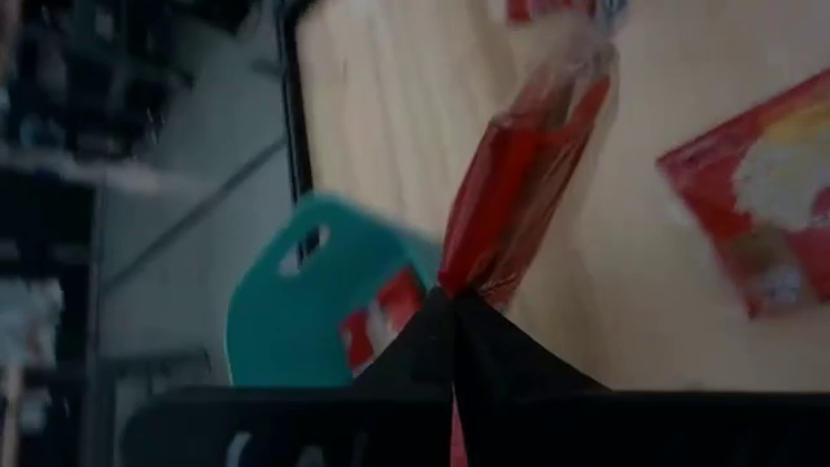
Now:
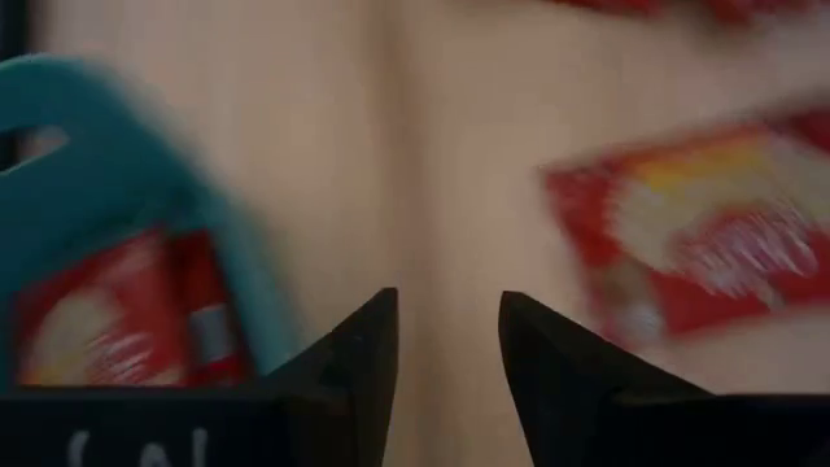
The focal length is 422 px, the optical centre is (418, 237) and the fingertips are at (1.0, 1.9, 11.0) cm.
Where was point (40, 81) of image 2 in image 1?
[321, 209]
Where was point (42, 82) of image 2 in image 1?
[321, 210]
